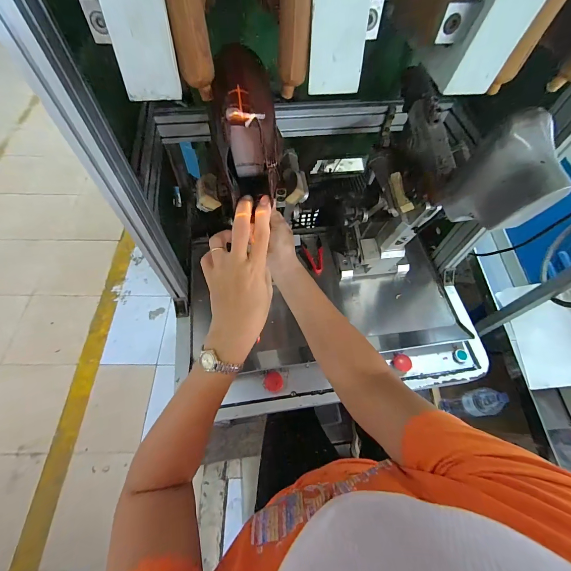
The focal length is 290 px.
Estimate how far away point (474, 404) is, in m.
1.009
